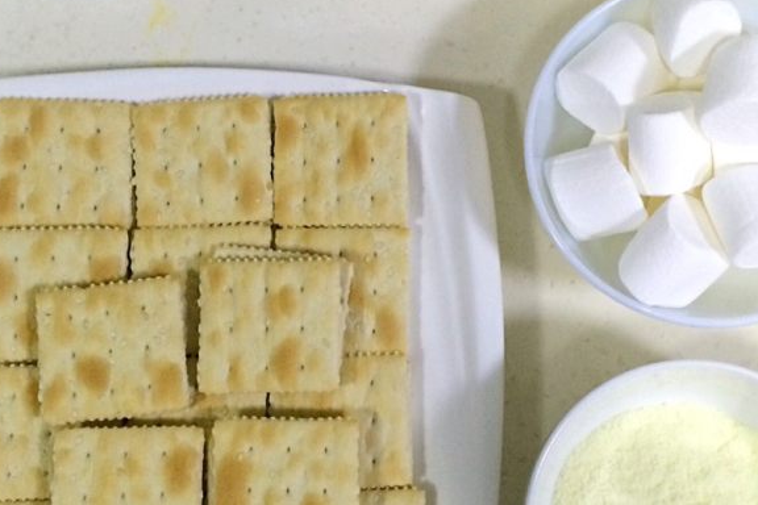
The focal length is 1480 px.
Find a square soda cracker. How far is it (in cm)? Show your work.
Position in the image: (112, 350)
Endpoints: (40, 379), (183, 321)
Span in pixels = sqrt((183 - 40)**2 + (379 - 321)**2) = 154 px
Real span ~ 5.4 cm
Depth = focal length * real span / span in pixels = 1480 * 5.4 / 154 = 51.9 cm
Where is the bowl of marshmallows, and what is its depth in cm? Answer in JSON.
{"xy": [707, 150], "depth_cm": 49.4}
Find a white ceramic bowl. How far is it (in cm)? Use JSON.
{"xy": [734, 283], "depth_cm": 50.3}
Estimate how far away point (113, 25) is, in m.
0.56
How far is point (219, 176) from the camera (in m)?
0.53
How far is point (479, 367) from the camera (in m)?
0.52
